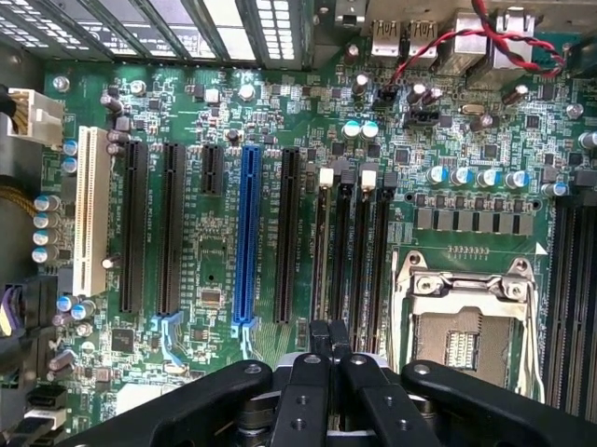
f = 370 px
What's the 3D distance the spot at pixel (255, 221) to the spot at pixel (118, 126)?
roughly 89 mm

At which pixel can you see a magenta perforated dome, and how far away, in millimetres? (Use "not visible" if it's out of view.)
not visible

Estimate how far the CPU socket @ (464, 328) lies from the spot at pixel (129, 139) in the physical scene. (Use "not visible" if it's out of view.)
roughly 203 mm

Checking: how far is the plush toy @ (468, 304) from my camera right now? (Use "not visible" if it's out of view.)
not visible

